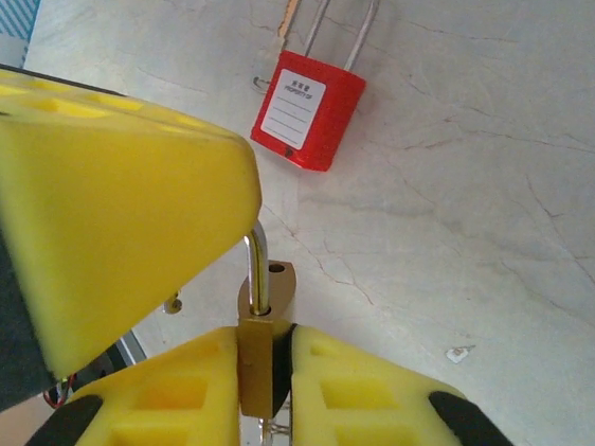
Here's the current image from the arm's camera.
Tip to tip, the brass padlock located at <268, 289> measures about 32 millimeters.
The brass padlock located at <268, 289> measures 12 millimeters across.
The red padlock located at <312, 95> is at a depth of 180 millimeters.
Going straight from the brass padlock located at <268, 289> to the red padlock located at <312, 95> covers 114 millimeters.
